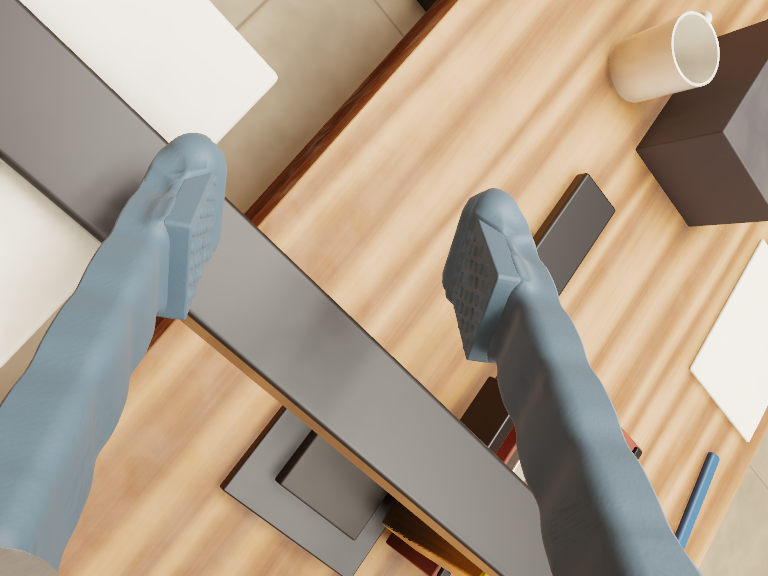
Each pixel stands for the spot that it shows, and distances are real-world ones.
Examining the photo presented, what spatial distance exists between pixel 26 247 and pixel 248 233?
60 millimetres

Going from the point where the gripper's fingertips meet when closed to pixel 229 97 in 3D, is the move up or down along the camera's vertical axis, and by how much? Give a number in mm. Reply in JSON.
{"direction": "up", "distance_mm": 41}

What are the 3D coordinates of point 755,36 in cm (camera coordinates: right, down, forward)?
(42.1, -28.5, 73.7)

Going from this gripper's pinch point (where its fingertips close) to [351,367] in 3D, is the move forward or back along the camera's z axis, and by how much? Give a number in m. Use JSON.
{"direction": "forward", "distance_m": 0.040}

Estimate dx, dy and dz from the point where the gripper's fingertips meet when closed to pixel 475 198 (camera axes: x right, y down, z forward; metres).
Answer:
(0.036, -0.005, -0.005)

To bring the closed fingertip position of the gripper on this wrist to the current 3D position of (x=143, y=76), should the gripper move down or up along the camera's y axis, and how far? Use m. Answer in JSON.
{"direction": "up", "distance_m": 0.043}

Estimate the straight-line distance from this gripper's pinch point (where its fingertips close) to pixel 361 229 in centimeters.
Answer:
41.0

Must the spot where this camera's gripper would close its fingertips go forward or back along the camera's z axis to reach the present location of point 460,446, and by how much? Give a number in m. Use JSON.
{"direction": "forward", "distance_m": 0.062}

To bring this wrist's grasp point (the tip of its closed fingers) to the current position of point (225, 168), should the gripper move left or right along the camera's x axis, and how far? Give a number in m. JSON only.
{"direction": "left", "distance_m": 0.028}

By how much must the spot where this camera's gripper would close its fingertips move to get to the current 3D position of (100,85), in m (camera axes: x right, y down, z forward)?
(-0.065, -0.037, 0.001)

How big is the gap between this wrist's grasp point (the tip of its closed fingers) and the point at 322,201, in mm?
396

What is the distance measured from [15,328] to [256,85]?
10.0 centimetres

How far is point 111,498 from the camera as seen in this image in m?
0.488

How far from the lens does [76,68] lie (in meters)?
0.173

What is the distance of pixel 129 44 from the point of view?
0.186 metres

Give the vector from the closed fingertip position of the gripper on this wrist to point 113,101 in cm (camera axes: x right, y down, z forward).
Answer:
(-6.3, -3.3, 0.2)

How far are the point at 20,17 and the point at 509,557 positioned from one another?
23.8cm

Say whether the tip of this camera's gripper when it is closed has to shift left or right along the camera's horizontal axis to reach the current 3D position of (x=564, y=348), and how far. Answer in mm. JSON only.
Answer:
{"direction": "right", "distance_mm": 47}

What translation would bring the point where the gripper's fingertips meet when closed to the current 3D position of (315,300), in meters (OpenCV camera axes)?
(-0.010, 0.022, 0.033)

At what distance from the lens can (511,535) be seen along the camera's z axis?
0.820 feet
